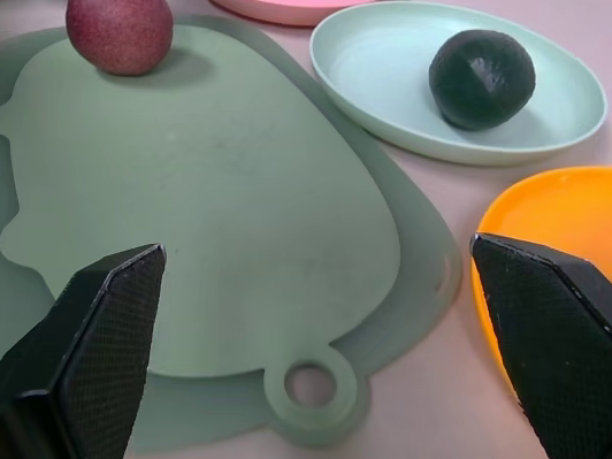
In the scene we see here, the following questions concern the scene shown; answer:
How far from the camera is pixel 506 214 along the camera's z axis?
0.704 ft

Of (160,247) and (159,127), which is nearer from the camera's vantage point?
(160,247)

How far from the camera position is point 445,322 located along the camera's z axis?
0.190 meters

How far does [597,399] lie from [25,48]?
35.6cm

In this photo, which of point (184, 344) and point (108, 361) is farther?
point (184, 344)

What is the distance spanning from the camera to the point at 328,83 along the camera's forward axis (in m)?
0.271

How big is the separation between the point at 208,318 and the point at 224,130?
0.126 metres

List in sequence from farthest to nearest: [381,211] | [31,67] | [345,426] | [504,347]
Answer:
[31,67] > [381,211] > [345,426] > [504,347]

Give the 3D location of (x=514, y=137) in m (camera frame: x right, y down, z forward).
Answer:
(0.125, -0.055, 0.280)

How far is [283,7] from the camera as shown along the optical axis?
1.100ft

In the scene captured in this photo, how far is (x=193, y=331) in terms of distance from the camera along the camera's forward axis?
173 millimetres

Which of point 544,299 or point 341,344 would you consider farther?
point 341,344

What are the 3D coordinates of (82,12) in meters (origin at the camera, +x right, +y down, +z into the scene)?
(-0.124, -0.121, 0.242)

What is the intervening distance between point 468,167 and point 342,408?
157mm

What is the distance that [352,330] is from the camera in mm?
182

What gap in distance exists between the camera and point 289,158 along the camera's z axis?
252 millimetres

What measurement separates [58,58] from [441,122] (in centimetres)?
25.4

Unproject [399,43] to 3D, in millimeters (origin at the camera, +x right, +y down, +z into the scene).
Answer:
(72, -144, 353)

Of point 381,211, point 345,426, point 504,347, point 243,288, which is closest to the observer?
point 504,347

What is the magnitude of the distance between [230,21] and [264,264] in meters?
0.236

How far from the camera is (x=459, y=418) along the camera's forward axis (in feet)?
0.539

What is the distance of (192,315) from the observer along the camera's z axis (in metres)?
0.178

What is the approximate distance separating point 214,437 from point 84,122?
0.193 m
